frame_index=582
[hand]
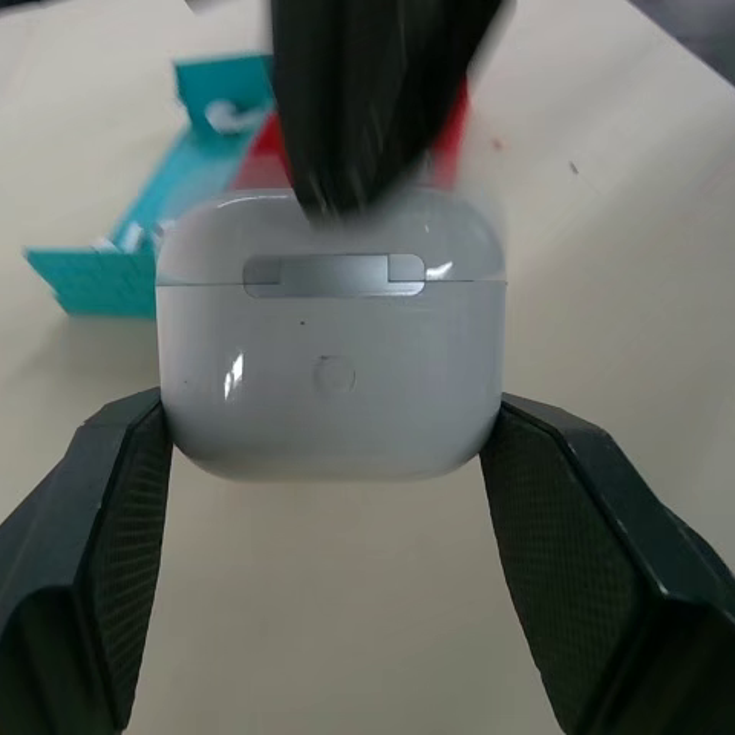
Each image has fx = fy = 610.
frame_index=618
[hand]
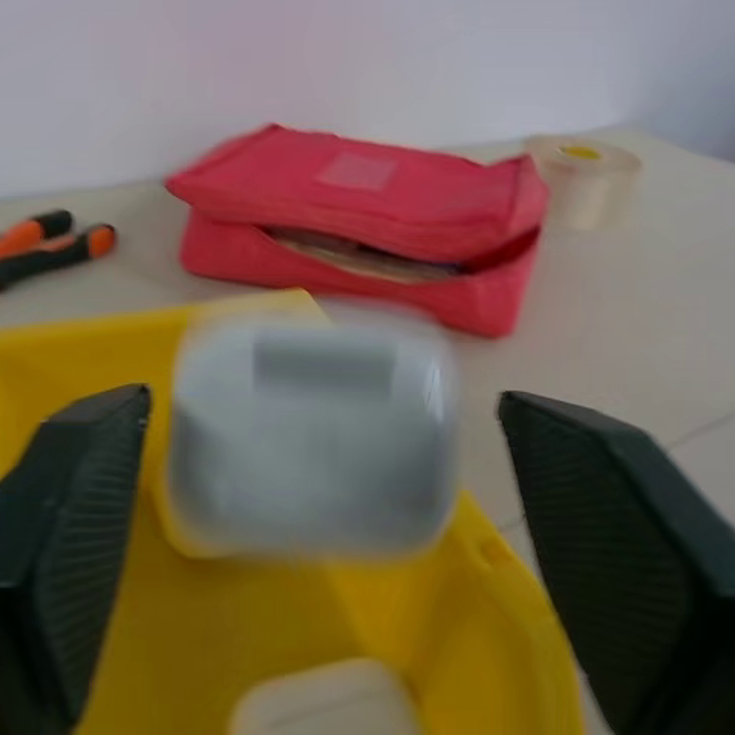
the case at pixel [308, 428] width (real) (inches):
1.8
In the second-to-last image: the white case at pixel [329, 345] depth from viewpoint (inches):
3.4
